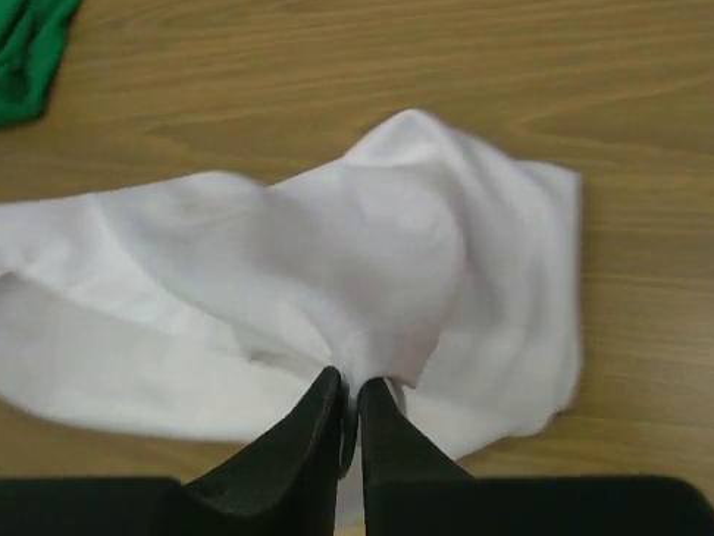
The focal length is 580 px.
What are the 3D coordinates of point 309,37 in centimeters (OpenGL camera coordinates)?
(-3.3, 16.0, -41.2)

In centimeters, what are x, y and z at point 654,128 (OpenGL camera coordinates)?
(15.6, 7.3, -30.1)

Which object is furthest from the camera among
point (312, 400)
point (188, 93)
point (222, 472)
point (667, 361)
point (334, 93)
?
point (188, 93)

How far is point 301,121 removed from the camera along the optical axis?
1.317 feet

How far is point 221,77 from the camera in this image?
442 millimetres

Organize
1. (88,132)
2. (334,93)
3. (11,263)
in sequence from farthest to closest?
(88,132) → (334,93) → (11,263)

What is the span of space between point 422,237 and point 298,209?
0.076 meters

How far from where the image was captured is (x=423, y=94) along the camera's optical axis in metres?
0.364

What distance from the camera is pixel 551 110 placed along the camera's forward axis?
32.6 centimetres

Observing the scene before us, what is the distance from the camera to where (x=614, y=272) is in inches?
11.64

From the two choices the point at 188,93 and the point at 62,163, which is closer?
the point at 188,93

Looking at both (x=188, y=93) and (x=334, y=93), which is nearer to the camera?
(x=334, y=93)

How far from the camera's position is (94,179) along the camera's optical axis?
484 millimetres

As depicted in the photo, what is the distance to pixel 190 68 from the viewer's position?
1.502 feet

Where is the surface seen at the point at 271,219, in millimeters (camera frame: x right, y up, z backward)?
(-47, 26, -320)

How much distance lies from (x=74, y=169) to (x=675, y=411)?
47.9 centimetres

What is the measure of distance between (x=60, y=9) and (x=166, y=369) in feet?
1.181

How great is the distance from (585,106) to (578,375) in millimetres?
147

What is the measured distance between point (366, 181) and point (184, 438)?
0.203 m

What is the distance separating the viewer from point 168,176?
44.6cm

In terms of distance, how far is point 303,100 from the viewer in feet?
1.325

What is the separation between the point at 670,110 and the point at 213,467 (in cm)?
30.4
